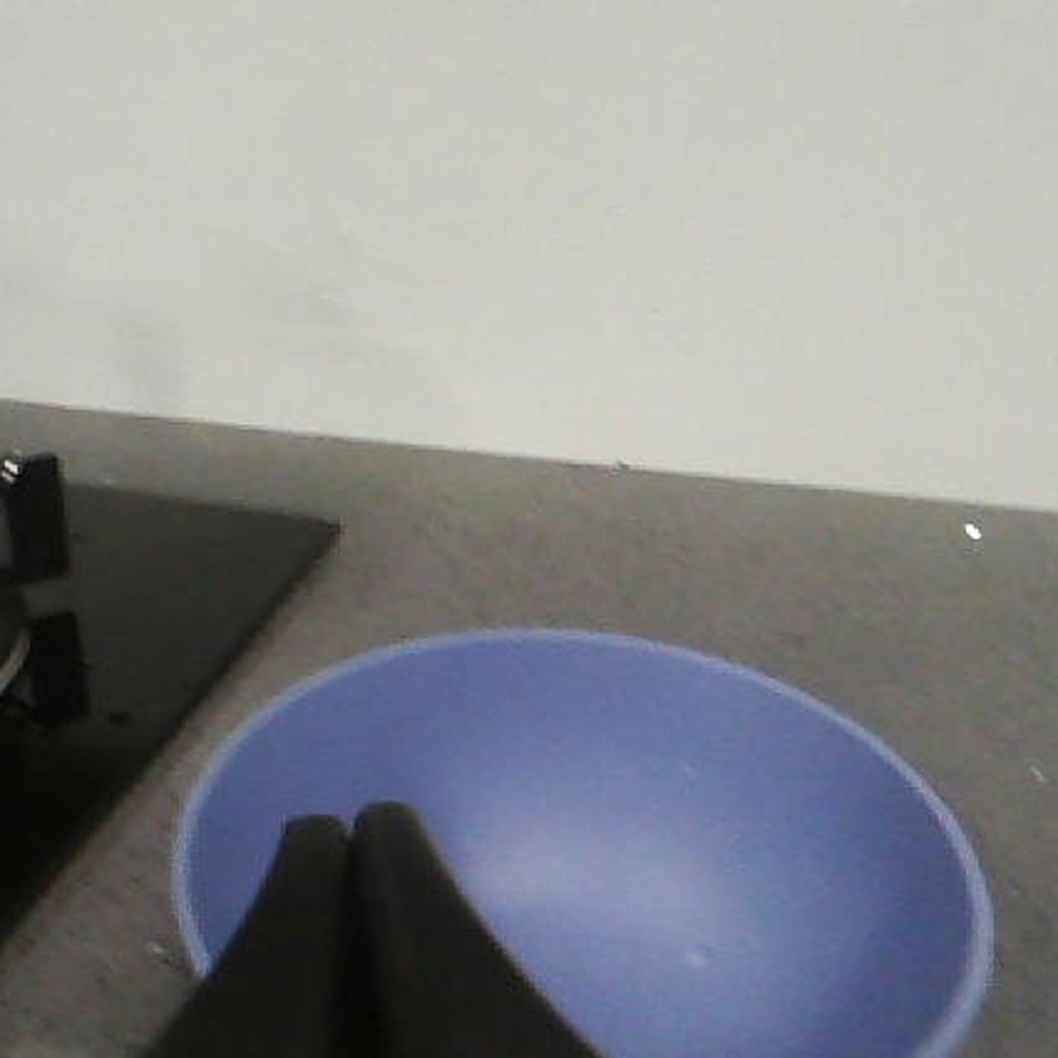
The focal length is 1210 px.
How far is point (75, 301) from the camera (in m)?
0.628
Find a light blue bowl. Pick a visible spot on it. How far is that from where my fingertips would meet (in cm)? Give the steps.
Where the fingertips would meet: at (364, 900), depth ≈ 11.7 cm
Light blue bowl: at (721, 875), depth ≈ 28.6 cm
Forward = object depth − fingertip depth = 28.6 − 11.7 = 16.9 cm
Right of the fingertips ≈ 8.4 cm
Down from the fingertips ≈ 4.0 cm
Distance = √(forward² + right² + down²) = √(16.9² + 8.4² + 4.0²) = 19.3 cm
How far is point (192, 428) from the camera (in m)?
0.625
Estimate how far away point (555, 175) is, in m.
0.527
